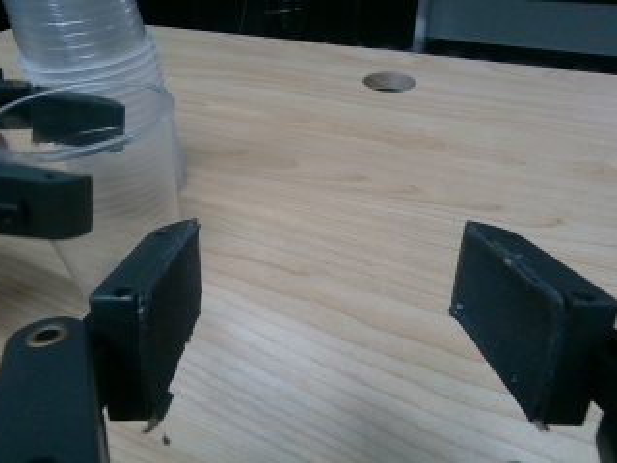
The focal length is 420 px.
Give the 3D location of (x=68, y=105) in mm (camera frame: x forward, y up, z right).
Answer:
(180, 56, -107)

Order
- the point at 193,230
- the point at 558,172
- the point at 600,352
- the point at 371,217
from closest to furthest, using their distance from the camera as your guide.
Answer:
the point at 600,352, the point at 193,230, the point at 371,217, the point at 558,172

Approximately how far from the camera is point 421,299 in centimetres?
20.6

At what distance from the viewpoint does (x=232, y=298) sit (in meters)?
0.206

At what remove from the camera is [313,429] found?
15.9 centimetres

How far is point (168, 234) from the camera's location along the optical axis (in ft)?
0.315

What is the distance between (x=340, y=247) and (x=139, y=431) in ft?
0.429

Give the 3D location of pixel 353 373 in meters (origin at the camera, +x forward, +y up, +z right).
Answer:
(0.176, -0.059, 0.019)

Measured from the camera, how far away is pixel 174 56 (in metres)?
0.468

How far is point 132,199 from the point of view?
0.157 meters

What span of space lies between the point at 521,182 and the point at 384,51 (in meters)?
0.258

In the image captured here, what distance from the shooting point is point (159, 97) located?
182 millimetres

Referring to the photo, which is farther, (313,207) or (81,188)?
(313,207)

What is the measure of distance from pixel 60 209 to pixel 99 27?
0.362ft

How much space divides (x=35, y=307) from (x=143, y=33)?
0.151 metres

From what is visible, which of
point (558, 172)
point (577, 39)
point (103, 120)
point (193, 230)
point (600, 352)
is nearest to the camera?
point (600, 352)

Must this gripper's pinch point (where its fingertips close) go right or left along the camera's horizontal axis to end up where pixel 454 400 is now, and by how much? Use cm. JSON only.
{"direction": "right", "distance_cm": 5.5}

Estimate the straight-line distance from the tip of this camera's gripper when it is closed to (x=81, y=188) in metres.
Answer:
0.081

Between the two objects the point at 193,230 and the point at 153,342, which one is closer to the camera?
the point at 153,342

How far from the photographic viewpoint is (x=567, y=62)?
5.771ft

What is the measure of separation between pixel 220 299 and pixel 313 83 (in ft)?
0.886

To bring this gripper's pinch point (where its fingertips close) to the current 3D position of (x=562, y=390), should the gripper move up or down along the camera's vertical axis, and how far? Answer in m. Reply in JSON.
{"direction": "down", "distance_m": 0.017}

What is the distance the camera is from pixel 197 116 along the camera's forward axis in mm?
354

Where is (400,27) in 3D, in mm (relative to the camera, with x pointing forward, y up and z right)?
(1959, 943, 422)

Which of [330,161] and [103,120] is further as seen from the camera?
[330,161]

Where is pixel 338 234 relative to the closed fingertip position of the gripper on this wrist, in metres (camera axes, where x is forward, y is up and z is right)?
(0.128, 0.007, 0.014)

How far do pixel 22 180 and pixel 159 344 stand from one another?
84mm
